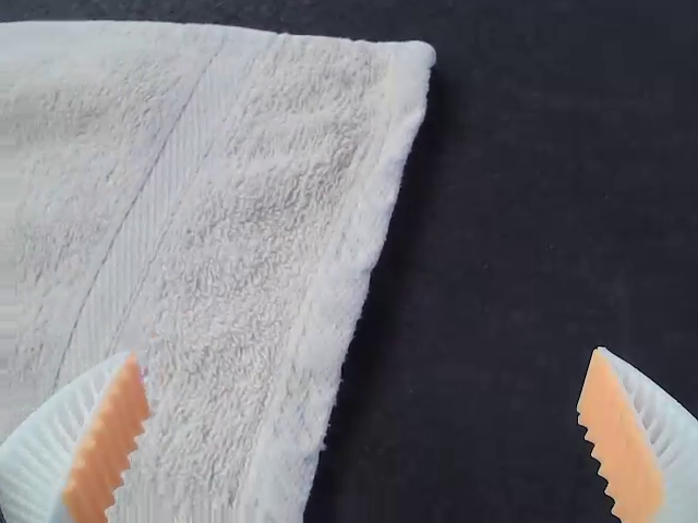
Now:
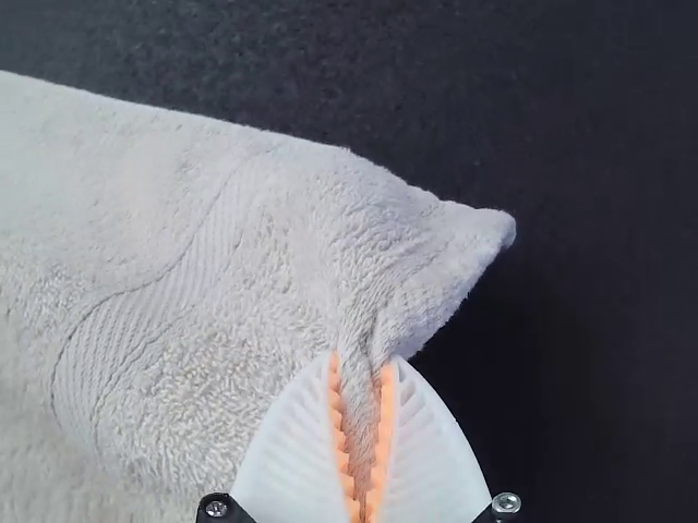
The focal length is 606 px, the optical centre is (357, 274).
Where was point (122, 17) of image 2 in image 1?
out of view
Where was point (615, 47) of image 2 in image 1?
[452, 34]
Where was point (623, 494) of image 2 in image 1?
[476, 498]
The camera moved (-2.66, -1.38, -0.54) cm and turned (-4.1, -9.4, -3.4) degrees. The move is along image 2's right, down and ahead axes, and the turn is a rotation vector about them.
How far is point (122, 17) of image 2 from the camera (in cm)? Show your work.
Same point in image 1: out of view, so can't triangulate
Depth by eye ≈ 26.4 cm
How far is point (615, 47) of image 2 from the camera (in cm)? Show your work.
Same point in image 1: (452, 34)
Lens distortion: too large to triangulate
Depth by eye ≈ 20.5 cm
